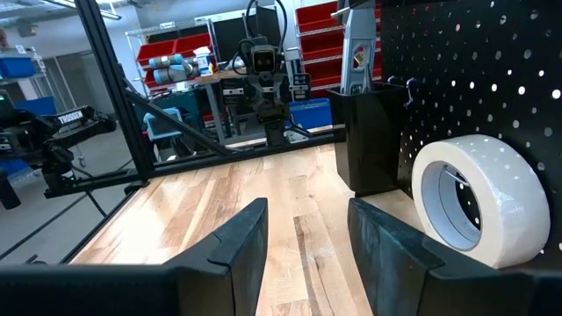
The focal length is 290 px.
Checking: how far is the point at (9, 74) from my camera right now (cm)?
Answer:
356.0 centimetres.
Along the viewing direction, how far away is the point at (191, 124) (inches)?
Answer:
105.0 inches.
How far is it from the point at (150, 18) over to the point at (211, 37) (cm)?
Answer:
169.7 centimetres.
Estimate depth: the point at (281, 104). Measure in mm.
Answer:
573 millimetres.
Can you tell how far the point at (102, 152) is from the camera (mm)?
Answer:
4725 millimetres.
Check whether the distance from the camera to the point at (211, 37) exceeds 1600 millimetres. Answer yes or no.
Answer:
Yes.
